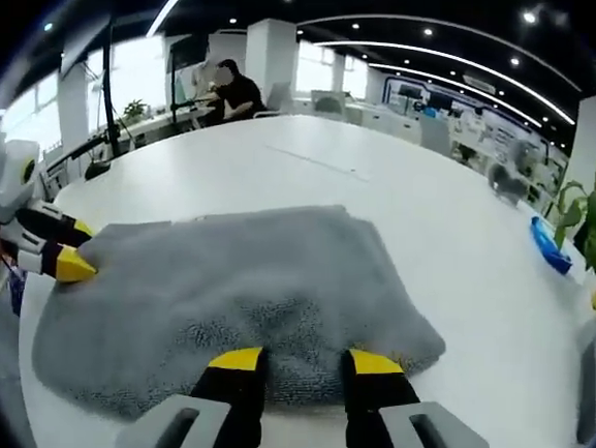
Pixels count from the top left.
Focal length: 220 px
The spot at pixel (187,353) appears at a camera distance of 9.0 cm.
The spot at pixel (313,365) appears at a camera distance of 9.0 cm.
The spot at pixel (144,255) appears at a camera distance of 15.1 cm.
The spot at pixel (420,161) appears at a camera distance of 52.4 cm.
